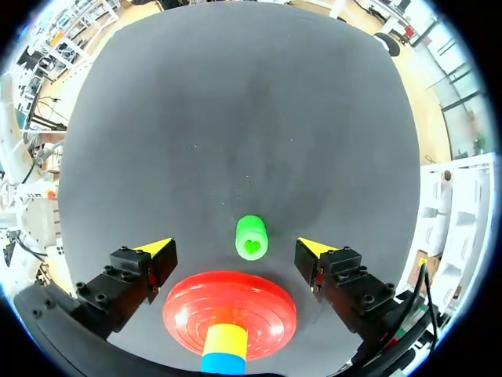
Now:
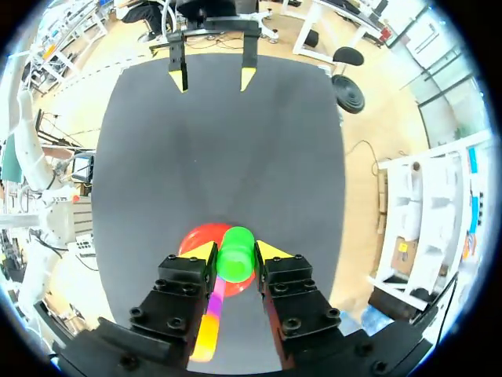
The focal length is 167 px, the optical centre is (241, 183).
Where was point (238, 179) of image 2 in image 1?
[282, 188]
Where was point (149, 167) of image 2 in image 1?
[116, 156]
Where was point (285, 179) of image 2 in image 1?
[363, 192]
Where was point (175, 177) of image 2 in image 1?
[154, 177]
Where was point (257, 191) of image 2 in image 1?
[316, 214]
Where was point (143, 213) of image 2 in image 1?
[109, 233]
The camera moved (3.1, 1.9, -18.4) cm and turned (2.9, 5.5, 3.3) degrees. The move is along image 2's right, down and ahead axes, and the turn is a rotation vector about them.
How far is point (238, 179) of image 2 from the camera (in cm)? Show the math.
In image 1: (282, 188)
Lens distortion: small
With the camera's turn undone = (282, 188) rotated by (-2.9, -5.5, -3.3) degrees = (266, 194)
Disparity in x = 266 - 238 = 28 px
Pixels from centre = 266 - 241 = 25 px
Depth = (focal length * move right - pixels from centre * move ahead) / disparity = (167 * 3.1 - 25 * (-18.4)) / 28 = (517.7 - (-460)) / 28 = 977.7 / 28 = 34.9 cm
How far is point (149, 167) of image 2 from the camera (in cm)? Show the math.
In image 1: (116, 156)
Lens distortion: too large to triangulate
Estimated depth ≈ 34.0 cm
